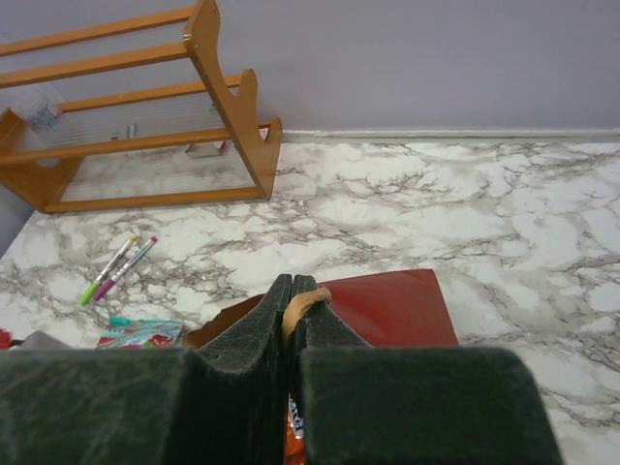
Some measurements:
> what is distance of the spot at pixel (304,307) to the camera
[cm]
10.5
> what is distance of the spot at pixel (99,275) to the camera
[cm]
66.6
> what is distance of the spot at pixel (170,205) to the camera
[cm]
72.4
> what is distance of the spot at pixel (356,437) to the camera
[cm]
3.0
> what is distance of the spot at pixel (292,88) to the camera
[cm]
68.7
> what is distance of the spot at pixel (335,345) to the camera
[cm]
7.9
